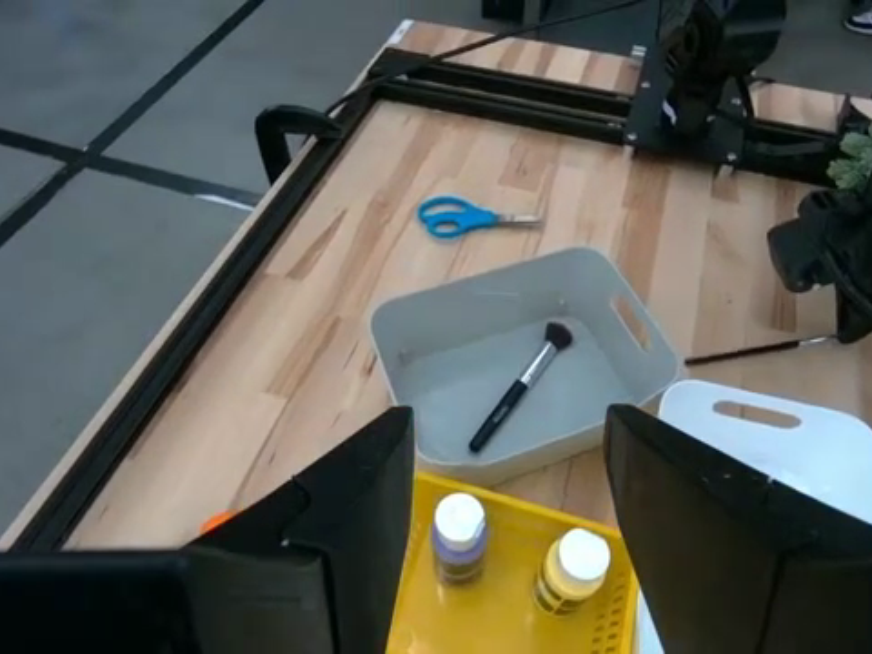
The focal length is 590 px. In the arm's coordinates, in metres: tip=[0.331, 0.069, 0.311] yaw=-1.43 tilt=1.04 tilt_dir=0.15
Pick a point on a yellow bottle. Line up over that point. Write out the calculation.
Yellow bottle: pixel (573, 567)
Spot straight below the gripper: below the image
Offset right in the image ≈ 0.041 m
Offset up in the image ≈ 0.045 m
Image right, in the arm's axes = (cos(yaw), sin(yaw)) = (cos(-1.43), sin(-1.43)) = (0.140, -0.990)
Image up, in the arm's axes = (-sin(yaw), cos(yaw)) = (0.990, 0.140)
Move = offset right · image right + offset up · image up = 0.041 · (0.140, -0.990) + 0.045 · (0.990, 0.140) = (0.050, -0.034) m
Target = tip + move = (0.331, 0.069) + (0.050, -0.034) = (0.381, 0.035) m
Length of the move = √(0.050² + (-0.034)²) = 0.060 m
Already lined up (within 0.02 m)? 0.060 ≥ 0.02, so no
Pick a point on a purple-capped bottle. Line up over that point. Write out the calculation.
Purple-capped bottle: pixel (460, 535)
Spot straight below the gripper: below the image
Offset right in the image ≈ -0.018 m
Offset up in the image ≈ 0.062 m
Image right, in the arm's axes = (cos(yaw), sin(yaw)) = (cos(-1.43), sin(-1.43)) = (0.140, -0.990)
Image up, in the arm's axes = (-sin(yaw), cos(yaw)) = (0.990, 0.140)
Move = offset right · image right + offset up · image up = -0.018 · (0.140, -0.990) + 0.062 · (0.990, 0.140) = (0.059, 0.026) m
Target = tip + move = (0.331, 0.069) + (0.059, 0.026) = (0.390, 0.095) m
Length of the move = √(0.059² + 0.026²) = 0.064 m
Already lined up (within 0.02 m)? 0.064 ≥ 0.02, so no
